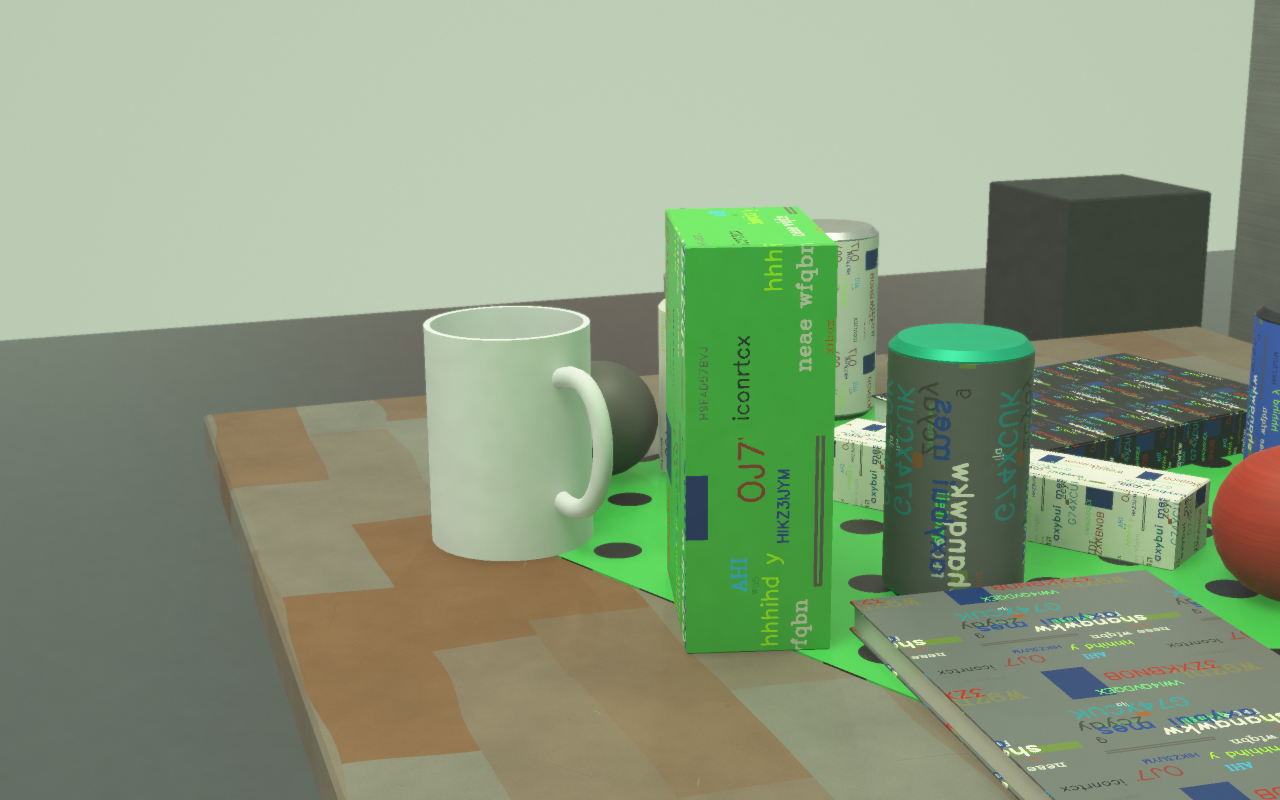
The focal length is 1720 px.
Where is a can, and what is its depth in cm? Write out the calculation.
Position in the image: (956, 457)
Opposite edges: (954, 589), (962, 324)
Size in the image = sqrt((962 - 954)^2 + (589 - 324)^2) = 265 px
Actual size ≈ 12.2 cm
Distance from the camera = focal length * actual size / size in the image = 1720 * 12.2 / 265 = 79.2 cm
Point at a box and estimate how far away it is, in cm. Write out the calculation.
Position in the image: (750, 427)
Opposite edges: (751, 207), (751, 651)
Size in the image = 651 - 207 = 444 px
Actual size ≈ 19.8 cm
Distance from the camera = focal length * actual size / size in the image = 1720 * 19.8 / 444 = 76.7 cm
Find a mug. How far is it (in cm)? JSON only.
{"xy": [514, 432], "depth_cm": 84.1}
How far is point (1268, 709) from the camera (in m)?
0.65
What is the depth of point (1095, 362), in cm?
114.3
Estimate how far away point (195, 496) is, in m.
3.56
